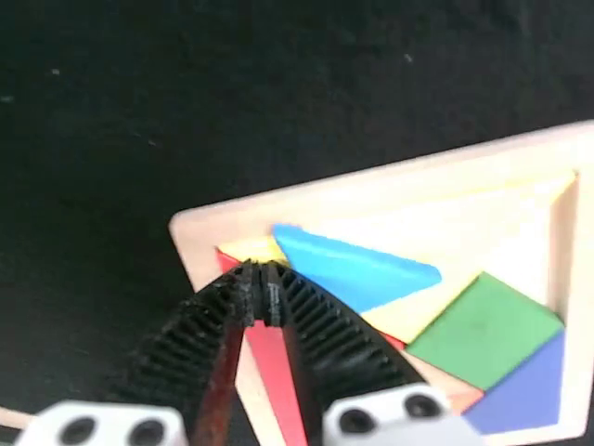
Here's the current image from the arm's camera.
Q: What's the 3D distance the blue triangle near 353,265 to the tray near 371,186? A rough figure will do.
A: Around 1 inch.
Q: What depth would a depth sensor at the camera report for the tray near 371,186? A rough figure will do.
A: Around 5 inches.
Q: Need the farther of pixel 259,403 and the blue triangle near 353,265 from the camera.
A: Pixel 259,403.
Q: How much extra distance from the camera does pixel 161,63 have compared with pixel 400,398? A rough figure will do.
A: Around 1 inch.
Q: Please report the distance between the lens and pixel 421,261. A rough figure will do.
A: Around 5 inches.
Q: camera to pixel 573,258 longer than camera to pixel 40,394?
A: No.
